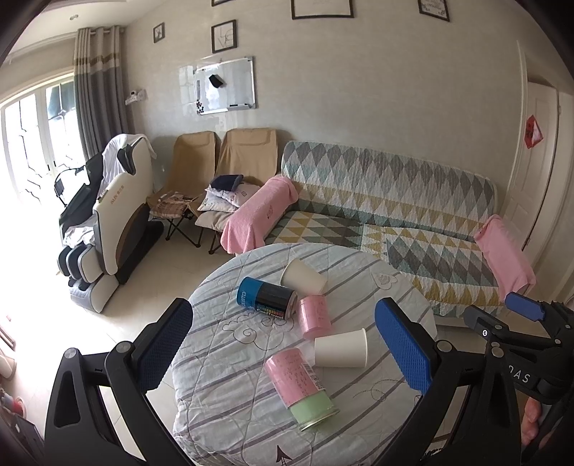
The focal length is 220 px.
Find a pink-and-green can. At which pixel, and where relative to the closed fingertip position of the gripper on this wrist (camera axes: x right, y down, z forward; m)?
(301, 386), offset (0.027, 0.178, 0.127)

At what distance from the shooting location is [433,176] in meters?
1.134

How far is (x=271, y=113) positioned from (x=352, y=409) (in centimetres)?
169.9

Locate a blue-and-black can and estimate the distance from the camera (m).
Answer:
(267, 296), 0.412 m

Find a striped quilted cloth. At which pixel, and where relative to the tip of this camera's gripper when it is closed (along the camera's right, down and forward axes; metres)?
(358, 265), offset (0.198, 0.041, 0.414)

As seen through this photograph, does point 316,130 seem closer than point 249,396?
No

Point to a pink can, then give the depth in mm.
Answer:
[315,315], 370 mm

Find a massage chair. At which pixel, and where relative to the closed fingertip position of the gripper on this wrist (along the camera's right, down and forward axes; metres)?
[107,222], offset (-1.203, -0.126, 1.043)

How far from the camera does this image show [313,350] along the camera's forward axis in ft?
1.203

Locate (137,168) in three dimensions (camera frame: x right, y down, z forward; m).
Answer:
(-1.205, -0.564, 1.496)

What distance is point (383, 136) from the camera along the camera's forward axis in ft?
4.171

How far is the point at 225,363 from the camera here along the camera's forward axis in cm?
34.6

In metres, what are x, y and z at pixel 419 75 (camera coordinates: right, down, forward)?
(0.885, -1.033, 0.930)

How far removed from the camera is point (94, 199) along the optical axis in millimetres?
1502

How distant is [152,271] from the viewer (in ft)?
5.099

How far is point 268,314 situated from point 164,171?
7.645ft

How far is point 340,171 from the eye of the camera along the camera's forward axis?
52.43 inches

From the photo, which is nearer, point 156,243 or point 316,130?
point 316,130

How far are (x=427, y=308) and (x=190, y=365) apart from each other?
522mm

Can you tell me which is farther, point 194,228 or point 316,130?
point 194,228

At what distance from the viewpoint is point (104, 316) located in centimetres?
114.6

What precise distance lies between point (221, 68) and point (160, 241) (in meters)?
1.626
